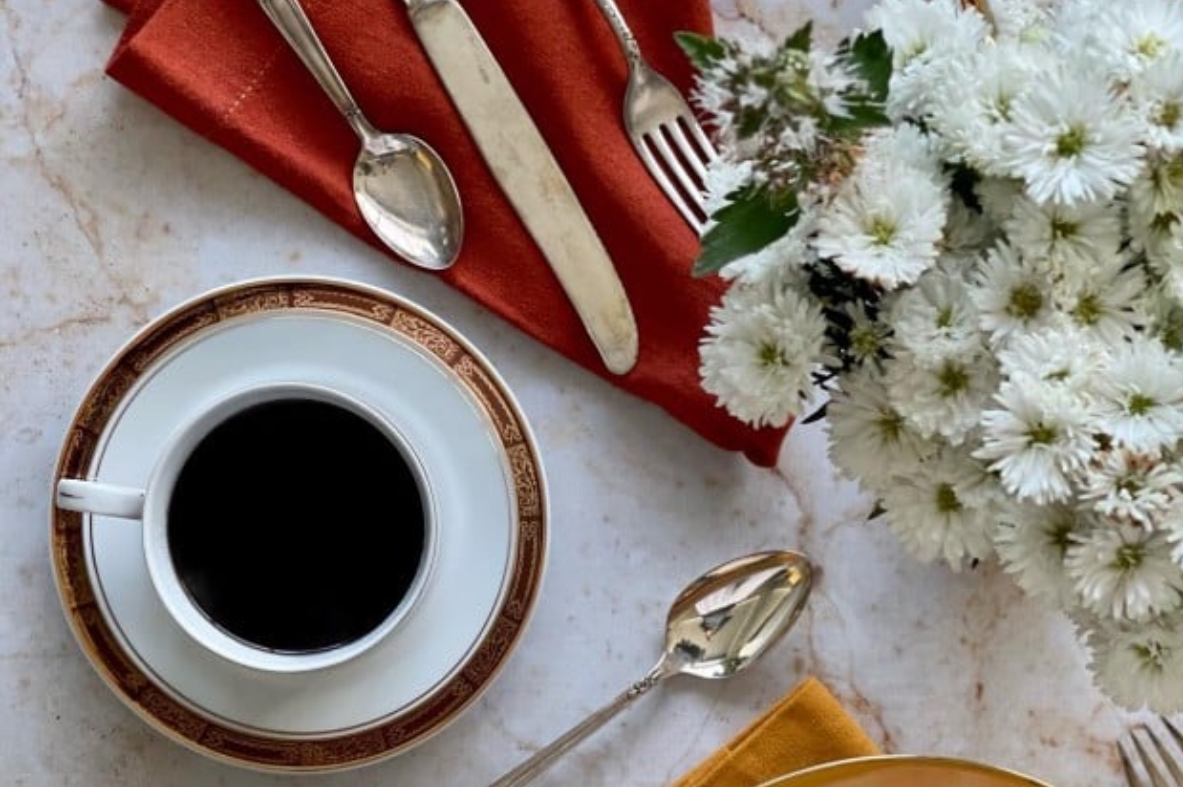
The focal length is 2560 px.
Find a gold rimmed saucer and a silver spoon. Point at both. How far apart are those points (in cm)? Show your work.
Gold rimmed saucer: pixel (463, 495), depth ≈ 78.6 cm
Silver spoon: pixel (688, 648), depth ≈ 82.4 cm
Difference across the image ≈ 8.3 cm
Depth difference = 82.4 − 78.6 = 3.8 cm
Total distance = √(difference across the image² + depth difference²) = √(8.3² + 3.8²) = 9.1 cm
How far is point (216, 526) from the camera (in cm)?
75.1
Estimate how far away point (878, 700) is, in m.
0.841
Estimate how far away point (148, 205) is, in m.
0.819
